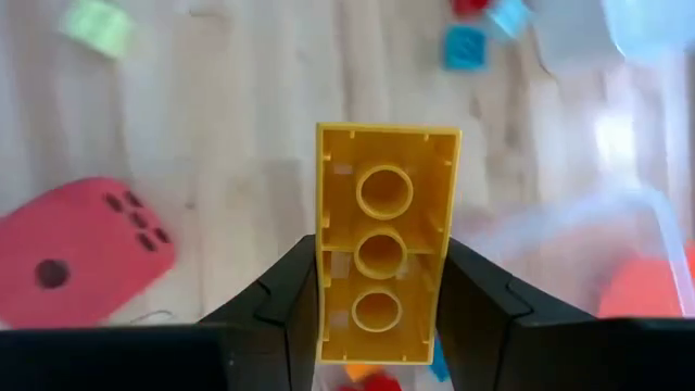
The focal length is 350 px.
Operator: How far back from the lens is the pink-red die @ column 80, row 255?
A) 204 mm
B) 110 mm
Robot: A
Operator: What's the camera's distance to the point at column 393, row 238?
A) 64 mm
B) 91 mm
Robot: B
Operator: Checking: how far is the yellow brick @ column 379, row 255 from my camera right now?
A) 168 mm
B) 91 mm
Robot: B
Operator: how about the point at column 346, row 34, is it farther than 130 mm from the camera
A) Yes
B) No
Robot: A
